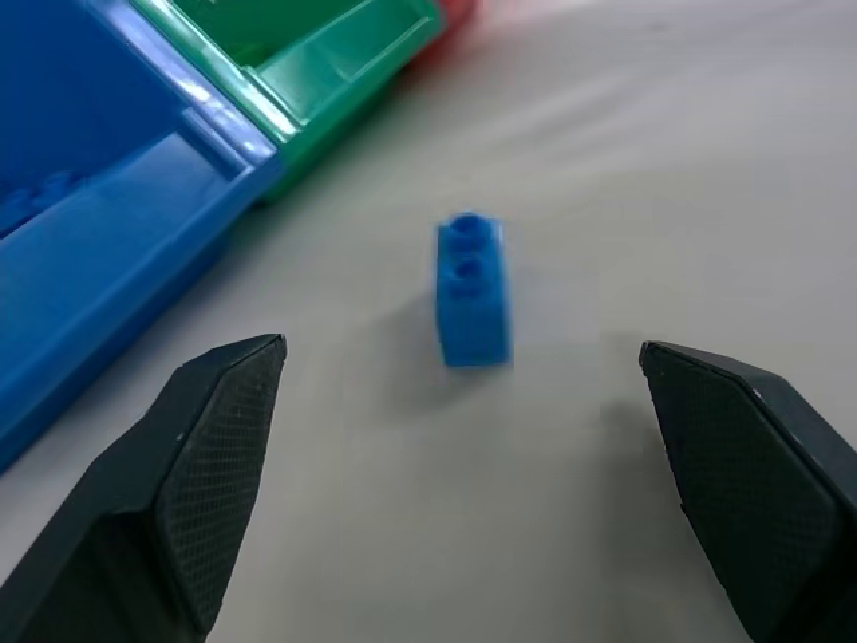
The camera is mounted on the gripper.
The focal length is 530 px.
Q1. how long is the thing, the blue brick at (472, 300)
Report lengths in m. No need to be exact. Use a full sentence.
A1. The physical length of the blue brick at (472, 300) comes to roughly 0.04 meters.

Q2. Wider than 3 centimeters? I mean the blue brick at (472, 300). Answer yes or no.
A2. no

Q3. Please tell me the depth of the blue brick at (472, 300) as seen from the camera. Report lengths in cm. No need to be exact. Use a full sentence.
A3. The blue brick at (472, 300) is at a depth of 11 centimeters.

